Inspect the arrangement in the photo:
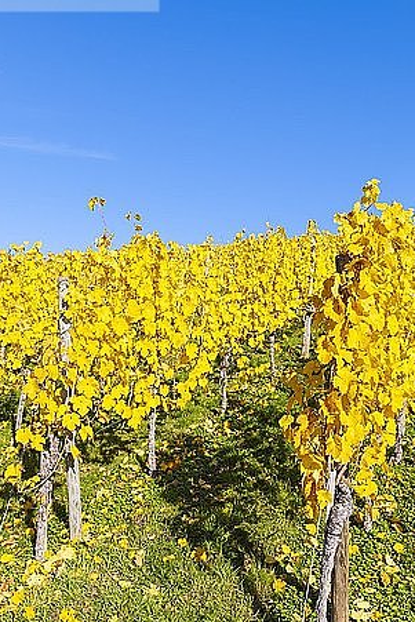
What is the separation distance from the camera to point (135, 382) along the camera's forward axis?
789 cm

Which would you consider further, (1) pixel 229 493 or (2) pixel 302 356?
(2) pixel 302 356

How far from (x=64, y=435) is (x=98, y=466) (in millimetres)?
2138

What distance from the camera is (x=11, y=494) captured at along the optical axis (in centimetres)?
754

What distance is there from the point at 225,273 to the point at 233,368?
113 inches

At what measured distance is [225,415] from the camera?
1026 cm

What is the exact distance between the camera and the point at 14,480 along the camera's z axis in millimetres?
6392

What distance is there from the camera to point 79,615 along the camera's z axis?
17.3ft

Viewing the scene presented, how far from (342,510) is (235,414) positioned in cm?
588

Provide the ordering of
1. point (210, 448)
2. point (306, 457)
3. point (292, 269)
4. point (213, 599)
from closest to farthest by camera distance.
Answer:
point (306, 457)
point (213, 599)
point (210, 448)
point (292, 269)

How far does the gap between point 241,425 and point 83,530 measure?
363 centimetres

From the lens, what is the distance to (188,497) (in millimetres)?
7274

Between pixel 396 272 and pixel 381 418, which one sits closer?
pixel 381 418

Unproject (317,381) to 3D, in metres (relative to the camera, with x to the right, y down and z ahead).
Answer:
(0.80, 0.51, 4.19)

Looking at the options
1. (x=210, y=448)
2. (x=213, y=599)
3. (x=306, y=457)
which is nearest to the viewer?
(x=306, y=457)

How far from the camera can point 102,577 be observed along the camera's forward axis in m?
5.78

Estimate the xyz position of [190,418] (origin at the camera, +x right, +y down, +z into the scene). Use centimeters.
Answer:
(-29, 187, 1012)

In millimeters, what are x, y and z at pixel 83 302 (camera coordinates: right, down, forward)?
(-1529, -100, 7253)

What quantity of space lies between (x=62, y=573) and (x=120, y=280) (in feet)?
12.6

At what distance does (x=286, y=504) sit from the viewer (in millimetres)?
6801

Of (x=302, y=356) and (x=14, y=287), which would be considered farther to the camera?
(x=302, y=356)

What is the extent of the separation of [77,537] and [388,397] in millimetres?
3983

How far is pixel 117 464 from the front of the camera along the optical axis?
27.7 feet
